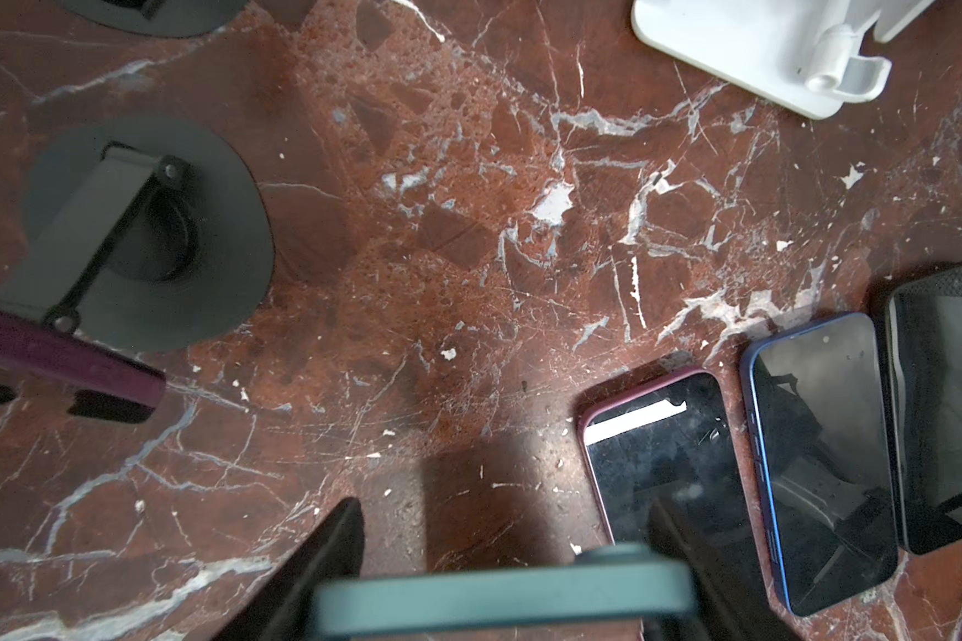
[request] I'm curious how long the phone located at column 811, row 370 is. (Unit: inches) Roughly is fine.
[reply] It's about 6 in long.
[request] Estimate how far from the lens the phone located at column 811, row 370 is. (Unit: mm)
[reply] The phone located at column 811, row 370 sits about 184 mm away.
